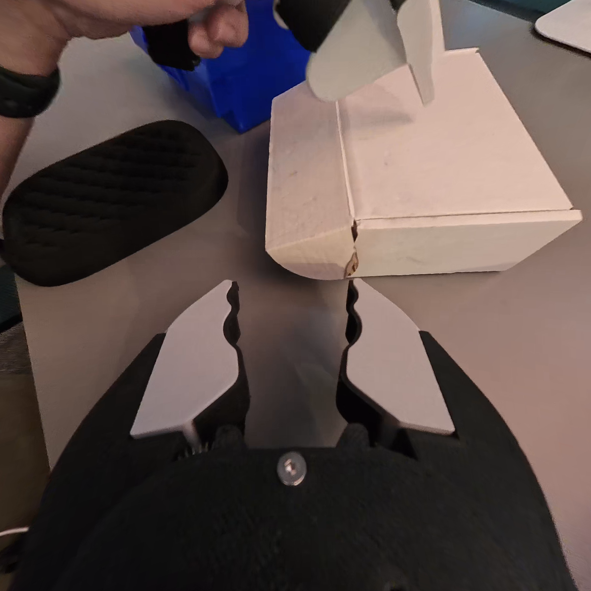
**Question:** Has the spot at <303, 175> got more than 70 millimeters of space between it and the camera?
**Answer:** Yes.

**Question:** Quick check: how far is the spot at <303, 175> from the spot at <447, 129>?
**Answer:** That's roughly 8.7 centimeters.

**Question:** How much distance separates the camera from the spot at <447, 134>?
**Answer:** Maybe 14.3 centimeters.

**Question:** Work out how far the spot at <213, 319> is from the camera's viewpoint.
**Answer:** The depth is 9.7 centimeters.

